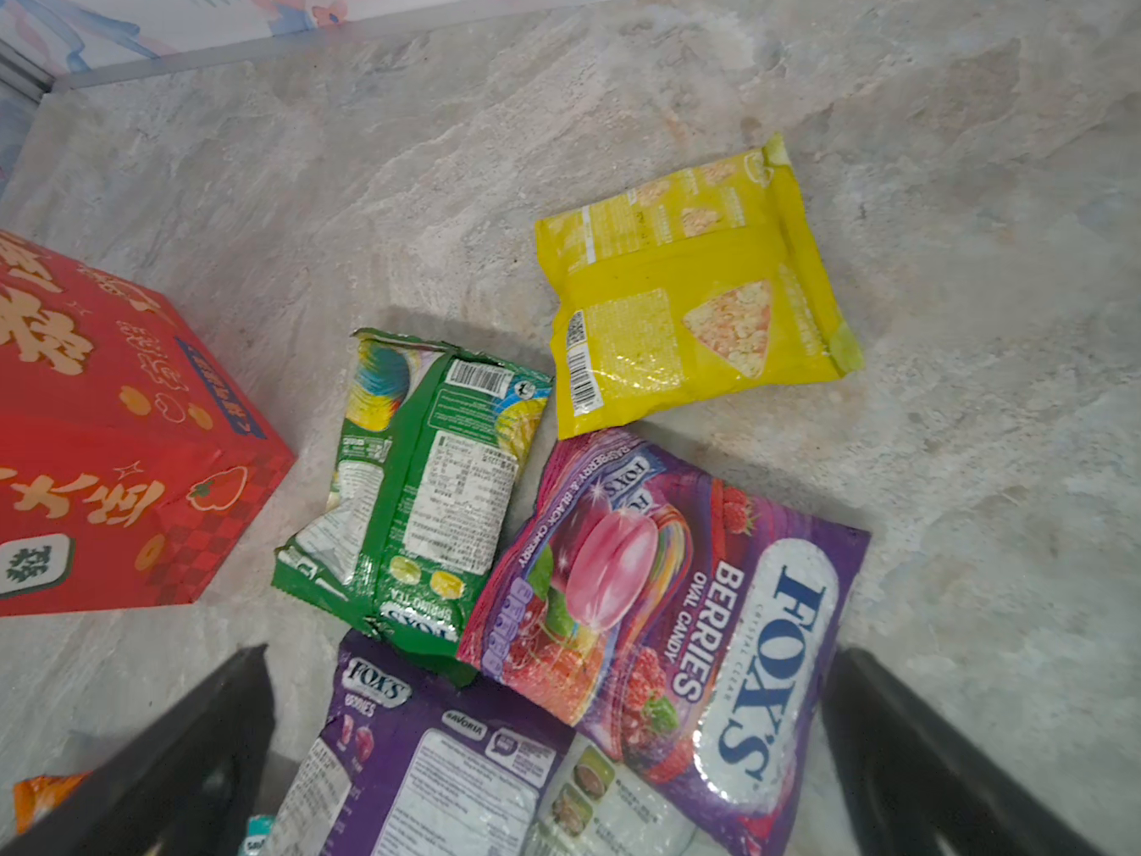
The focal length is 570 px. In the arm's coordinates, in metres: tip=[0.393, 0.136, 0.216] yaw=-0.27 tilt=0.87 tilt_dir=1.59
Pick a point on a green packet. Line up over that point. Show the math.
Green packet: pixel (388, 561)
Where the gripper would land: (671, 616)
Error right in the image ≈ -0.144 m
Error up in the image ≈ 0.023 m
Image right, in the arm's axes = (cos(yaw), sin(yaw)) = (cos(-0.27), sin(-0.27)) = (0.964, -0.267)
Image up, in the arm's axes = (-sin(yaw), cos(yaw)) = (0.267, 0.964)
Move = error right · image right + error up · image up = -0.144 · (0.964, -0.267) + 0.023 · (0.267, 0.964) = (-0.133, 0.061) m
Target = tip + move = (0.393, 0.136) + (-0.133, 0.061) = (0.260, 0.197) m
Distance to move = √((-0.133)² + 0.061²) = 0.146 m
Lined up before the move (within 0.02 m)? 0.146 ≥ 0.02, so no
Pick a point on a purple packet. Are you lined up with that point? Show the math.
Purple packet: pixel (659, 603)
Where the gripper would land: (671, 616)
Error right in the image ≈ -0.004 m
Error up in the image ≈ 0.005 m
Image right, in the arm's axes = (cos(yaw), sin(yaw)) = (cos(-0.27), sin(-0.27)) = (0.964, -0.267)
Image up, in the arm's axes = (-sin(yaw), cos(yaw)) = (0.267, 0.964)
Move = error right · image right + error up · image up = -0.004 · (0.964, -0.267) + 0.005 · (0.267, 0.964) = (-0.003, 0.006) m
Target = tip + move = (0.393, 0.136) + (-0.003, 0.006) = (0.390, 0.142) m
Distance to move = √((-0.003)² + 0.006²) = 0.007 m
Lined up (within 0.02 m)? 0.007 < 0.02, so yes
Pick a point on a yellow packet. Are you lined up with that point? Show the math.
Yellow packet: pixel (682, 268)
Where the gripper would land: (671, 616)
Error right in the image ≈ 0.018 m
Error up in the image ≈ 0.150 m
Image right, in the arm's axes = (cos(yaw), sin(yaw)) = (cos(-0.27), sin(-0.27)) = (0.964, -0.267)
Image up, in the arm's axes = (-sin(yaw), cos(yaw)) = (0.267, 0.964)
Move = error right · image right + error up · image up = 0.018 · (0.964, -0.267) + 0.150 · (0.267, 0.964) = (0.057, 0.140) m
Target = tip + move = (0.393, 0.136) + (0.057, 0.140) = (0.450, 0.276) m
Distance to move = √(0.057² + 0.140²) = 0.151 m
Lined up (within 0.02 m)? 0.151 ≥ 0.02, so no
